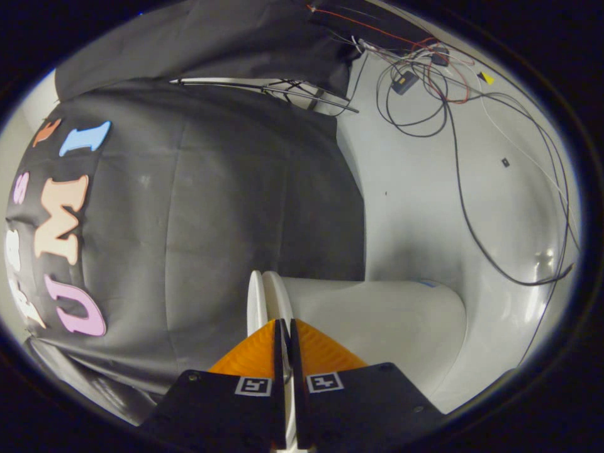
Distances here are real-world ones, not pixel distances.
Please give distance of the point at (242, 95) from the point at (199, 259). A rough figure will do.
0.65 m
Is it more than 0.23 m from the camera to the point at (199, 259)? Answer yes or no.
yes
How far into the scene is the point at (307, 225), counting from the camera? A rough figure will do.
0.55 m
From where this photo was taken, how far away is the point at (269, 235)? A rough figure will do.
0.53 m
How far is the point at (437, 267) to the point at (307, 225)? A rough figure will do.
0.35 m
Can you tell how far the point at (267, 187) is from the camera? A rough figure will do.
0.53 m
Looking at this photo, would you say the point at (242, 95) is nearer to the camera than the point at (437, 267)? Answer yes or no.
no
